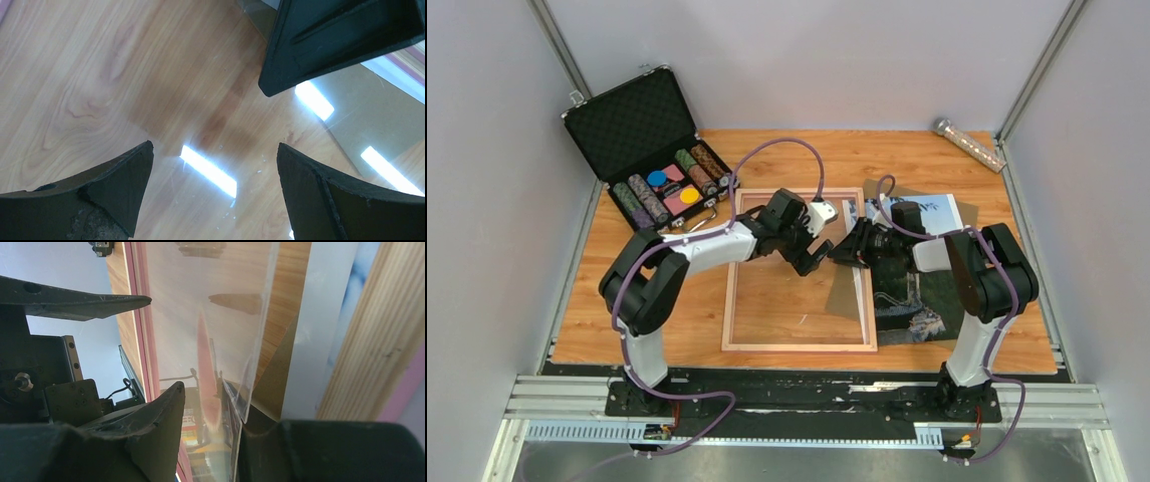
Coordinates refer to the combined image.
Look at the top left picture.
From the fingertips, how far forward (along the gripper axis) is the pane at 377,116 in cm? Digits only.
3.7
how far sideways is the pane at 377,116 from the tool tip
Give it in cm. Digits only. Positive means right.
13.7
